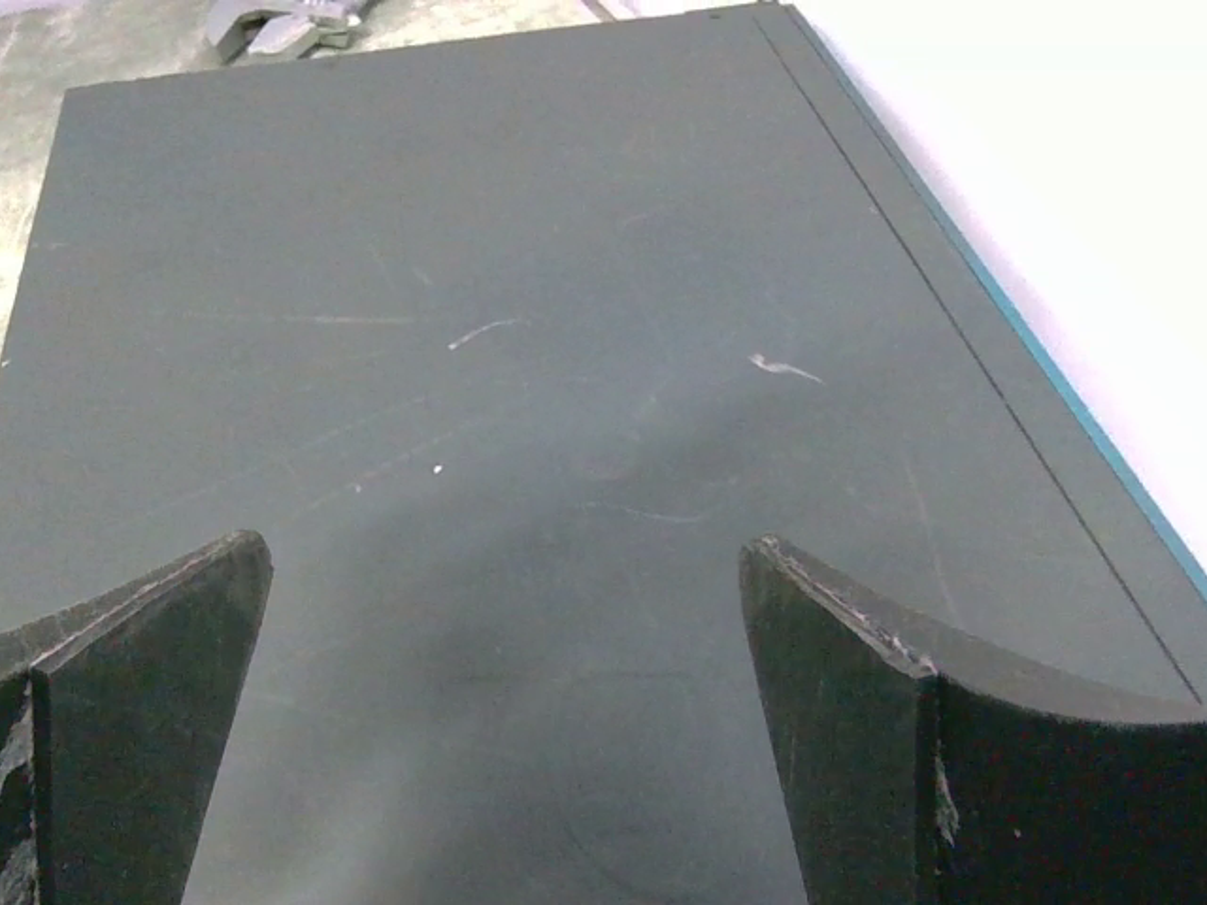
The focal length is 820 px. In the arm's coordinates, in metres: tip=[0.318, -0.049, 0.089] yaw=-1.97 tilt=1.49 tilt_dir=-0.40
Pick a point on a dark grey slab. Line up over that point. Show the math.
Dark grey slab: at (506, 312)
Where the gripper would land: (518, 636)
Offset right in the picture: about -0.005 m
Offset up in the picture: about 0.099 m
Picture right, in the arm's axes = (cos(yaw), sin(yaw)) = (cos(-1.97), sin(-1.97)) = (-0.389, -0.921)
Picture up, in the arm's axes = (-sin(yaw), cos(yaw)) = (0.921, -0.389)
Move = offset right * picture right + offset up * picture up = -0.005 * (-0.389, -0.921) + 0.099 * (0.921, -0.389) = (0.093, -0.034) m
Goal = tip + move = (0.318, -0.049) + (0.093, -0.034) = (0.411, -0.083) m
Distance to move = sqrt(0.093^2 + (-0.034)^2) = 0.099 m
Lined up to begin with (within 0.02 m)? 0.099 >= 0.02, so no
